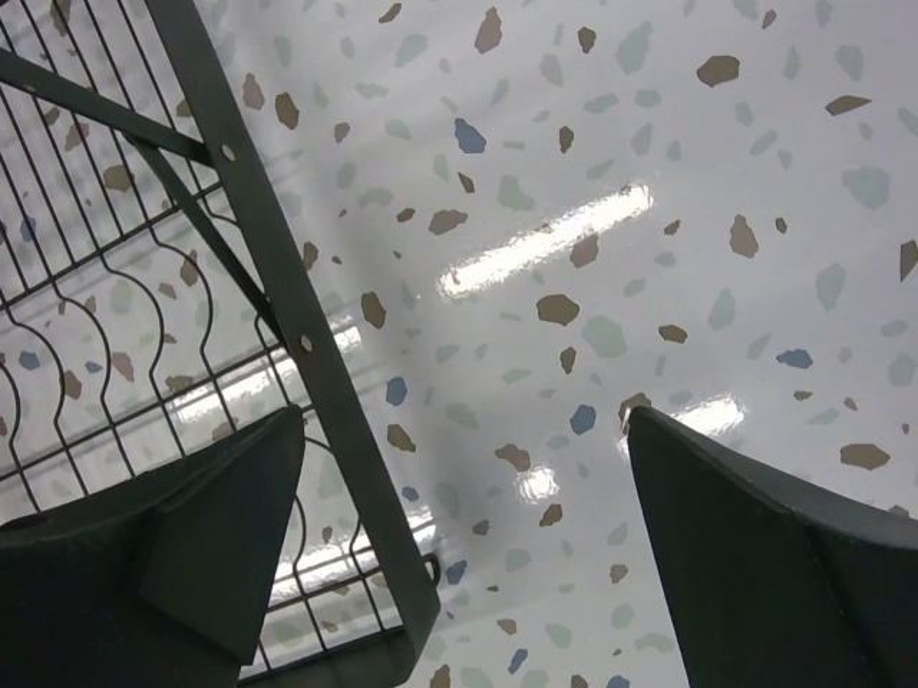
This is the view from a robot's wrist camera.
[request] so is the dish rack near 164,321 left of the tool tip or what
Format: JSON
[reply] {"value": true}
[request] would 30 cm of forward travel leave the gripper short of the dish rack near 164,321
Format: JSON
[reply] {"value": false}
